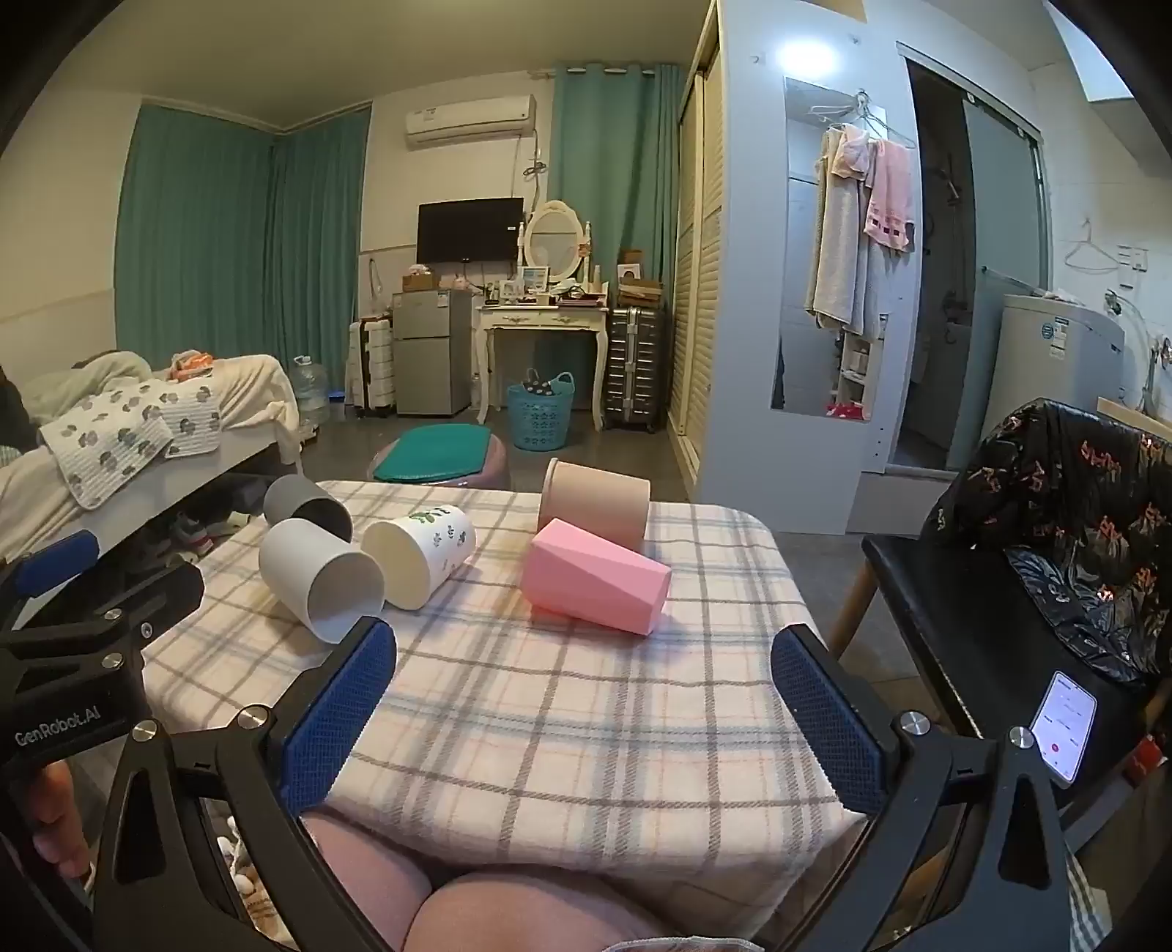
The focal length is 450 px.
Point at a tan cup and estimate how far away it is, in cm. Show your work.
Pixel: (604, 504)
Edge pixels: (542, 493), (648, 515)
Size in the image = sqrt((648 - 542)^2 + (515 - 493)^2) = 108 px
Real size: about 8.8 cm
Depth = focal length * real size / size in the image = 450 * 8.8 / 108 = 36.7 cm
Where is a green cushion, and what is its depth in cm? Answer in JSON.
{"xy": [445, 451], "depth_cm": 79.9}
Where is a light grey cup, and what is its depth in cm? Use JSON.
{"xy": [291, 497], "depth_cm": 35.3}
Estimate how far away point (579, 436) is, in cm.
250.7
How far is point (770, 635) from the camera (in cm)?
31.1
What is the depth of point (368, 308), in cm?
288.2
